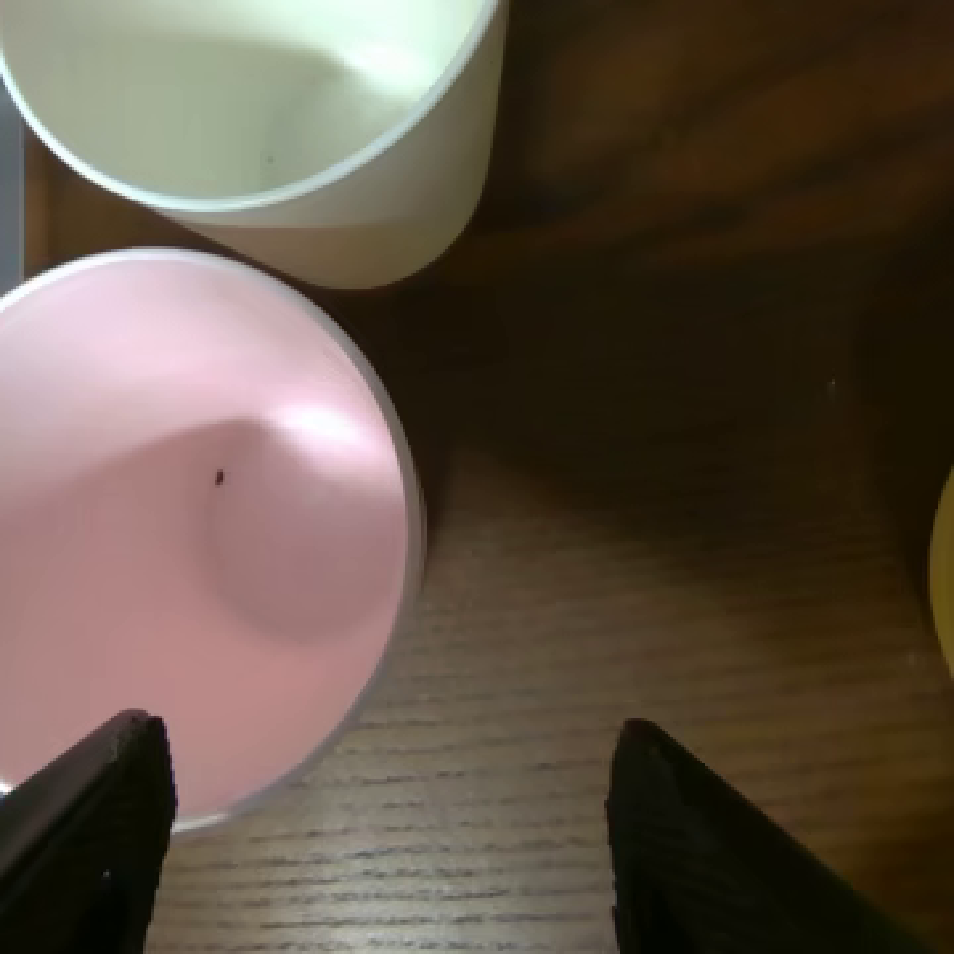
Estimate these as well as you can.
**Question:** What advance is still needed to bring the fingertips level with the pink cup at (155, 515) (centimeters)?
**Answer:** Roughly 9 centimeters.

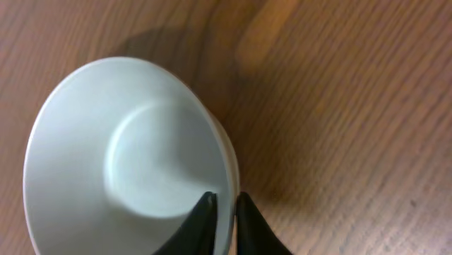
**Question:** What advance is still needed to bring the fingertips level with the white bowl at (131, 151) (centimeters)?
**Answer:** Roughly 6 centimeters.

